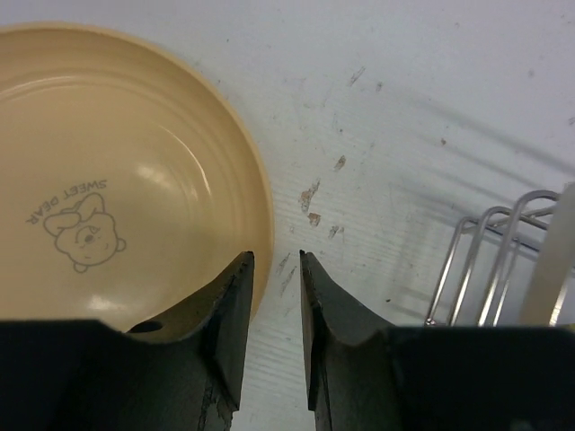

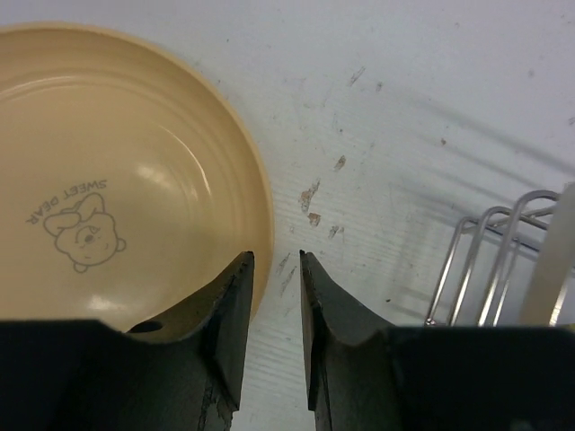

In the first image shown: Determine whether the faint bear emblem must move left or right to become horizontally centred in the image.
right
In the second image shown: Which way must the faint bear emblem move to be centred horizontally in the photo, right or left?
right
